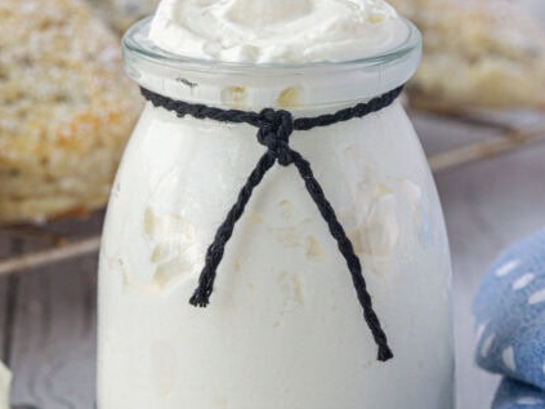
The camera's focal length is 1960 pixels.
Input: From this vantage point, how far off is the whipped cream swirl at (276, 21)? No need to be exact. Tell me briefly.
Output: 37 centimeters or so.
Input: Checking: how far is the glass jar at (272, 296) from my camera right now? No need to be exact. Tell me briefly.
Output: About 37 centimeters from the camera.
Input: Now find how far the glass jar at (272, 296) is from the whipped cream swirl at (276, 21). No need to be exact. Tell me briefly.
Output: Roughly 5 centimeters.
